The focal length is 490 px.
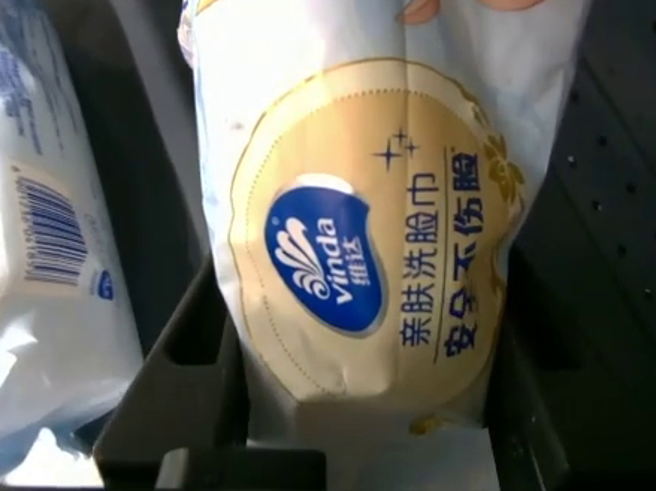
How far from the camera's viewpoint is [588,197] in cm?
24.3

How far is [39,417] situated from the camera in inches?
4.86

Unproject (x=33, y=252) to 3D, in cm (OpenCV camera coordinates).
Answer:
(-7.2, 0.2, 11.8)

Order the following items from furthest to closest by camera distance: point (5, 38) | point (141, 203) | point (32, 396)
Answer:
point (141, 203)
point (5, 38)
point (32, 396)

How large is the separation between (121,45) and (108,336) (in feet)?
0.521

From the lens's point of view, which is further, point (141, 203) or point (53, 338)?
point (141, 203)

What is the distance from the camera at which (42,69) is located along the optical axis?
15.9 centimetres

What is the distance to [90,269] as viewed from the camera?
142 mm

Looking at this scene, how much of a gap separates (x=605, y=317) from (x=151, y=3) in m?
0.274

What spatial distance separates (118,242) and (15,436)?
0.366 feet

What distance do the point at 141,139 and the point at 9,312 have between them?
0.444 ft

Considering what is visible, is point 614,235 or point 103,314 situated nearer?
point 103,314

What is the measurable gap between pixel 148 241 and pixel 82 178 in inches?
2.48

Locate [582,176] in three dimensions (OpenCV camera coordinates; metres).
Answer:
(0.126, -0.034, 0.242)

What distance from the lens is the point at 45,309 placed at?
118 mm

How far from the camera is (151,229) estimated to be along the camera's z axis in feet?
0.718

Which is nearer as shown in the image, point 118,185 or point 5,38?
point 5,38

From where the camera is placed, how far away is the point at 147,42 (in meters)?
0.236

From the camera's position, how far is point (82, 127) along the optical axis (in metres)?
0.184

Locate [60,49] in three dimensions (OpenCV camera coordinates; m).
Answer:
(-0.105, -0.077, 0.189)

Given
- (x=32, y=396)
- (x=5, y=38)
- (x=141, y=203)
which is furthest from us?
(x=141, y=203)

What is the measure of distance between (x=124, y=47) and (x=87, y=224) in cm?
12.9

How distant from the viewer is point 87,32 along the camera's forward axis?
0.781 ft
